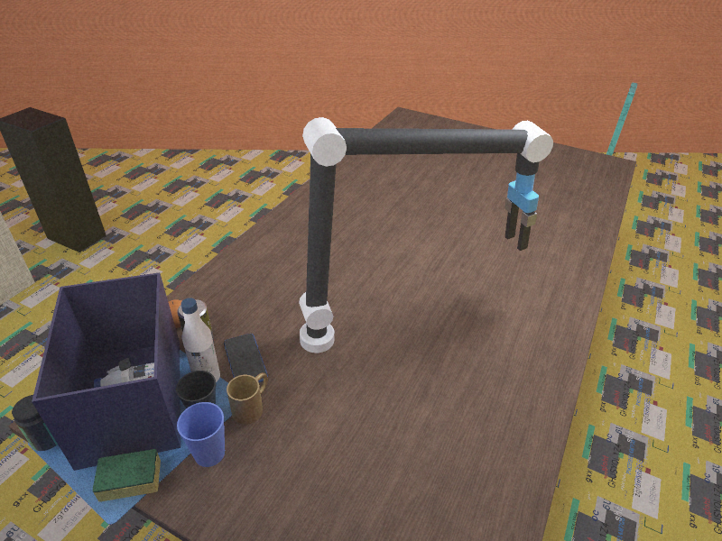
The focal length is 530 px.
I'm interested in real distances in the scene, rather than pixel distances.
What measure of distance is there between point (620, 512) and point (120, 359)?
63.27 inches

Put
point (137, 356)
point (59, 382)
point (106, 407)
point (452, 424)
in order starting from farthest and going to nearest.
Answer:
1. point (137, 356)
2. point (452, 424)
3. point (59, 382)
4. point (106, 407)

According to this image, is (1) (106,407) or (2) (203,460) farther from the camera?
(2) (203,460)

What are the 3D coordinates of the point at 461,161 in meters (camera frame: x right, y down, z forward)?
(0.391, -0.423, 2.045)

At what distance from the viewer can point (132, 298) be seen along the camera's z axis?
1.163 metres

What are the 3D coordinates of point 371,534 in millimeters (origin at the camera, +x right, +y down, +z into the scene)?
(19, 475, 947)

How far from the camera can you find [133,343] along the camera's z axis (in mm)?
1245

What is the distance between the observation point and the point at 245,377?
1.112 metres

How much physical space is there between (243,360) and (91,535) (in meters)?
0.907

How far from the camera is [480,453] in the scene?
1.076 metres

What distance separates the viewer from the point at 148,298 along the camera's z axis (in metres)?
1.177

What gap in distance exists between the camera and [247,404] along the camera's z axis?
1072mm

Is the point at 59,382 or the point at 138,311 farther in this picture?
the point at 138,311

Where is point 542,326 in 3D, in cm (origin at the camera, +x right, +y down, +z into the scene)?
(47.1, 14.6, 136.2)

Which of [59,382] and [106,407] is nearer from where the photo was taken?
[106,407]

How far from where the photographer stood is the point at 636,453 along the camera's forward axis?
1.892 m

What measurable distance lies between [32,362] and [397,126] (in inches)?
70.97

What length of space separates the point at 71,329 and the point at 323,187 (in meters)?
0.625

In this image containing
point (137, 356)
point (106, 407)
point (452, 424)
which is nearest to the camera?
point (106, 407)

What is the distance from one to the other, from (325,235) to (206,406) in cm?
40.9

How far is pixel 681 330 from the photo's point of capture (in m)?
2.378

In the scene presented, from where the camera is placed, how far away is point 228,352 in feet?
4.124

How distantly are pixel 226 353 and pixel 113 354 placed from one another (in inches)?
10.52
